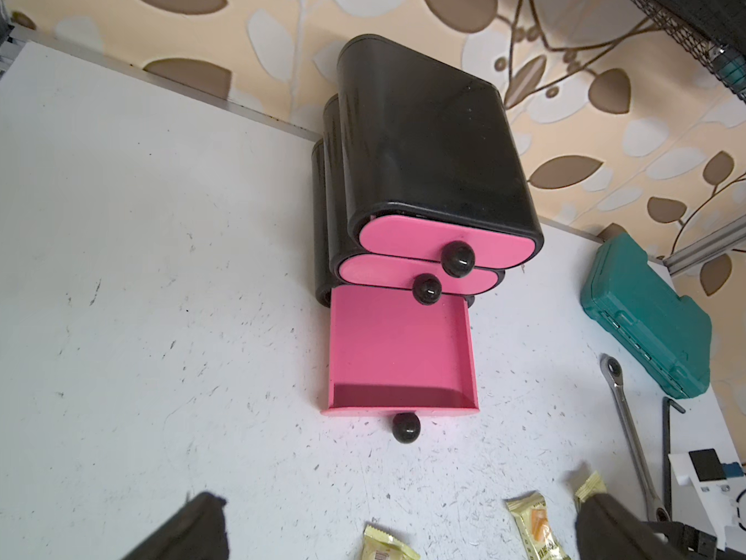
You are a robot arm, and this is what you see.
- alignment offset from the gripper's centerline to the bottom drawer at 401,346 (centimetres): left: 0.5 and down: 15.0
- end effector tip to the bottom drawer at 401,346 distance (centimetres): 33.7
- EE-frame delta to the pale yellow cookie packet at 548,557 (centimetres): right: 16.0, down: 33.8 and forward: 18.6
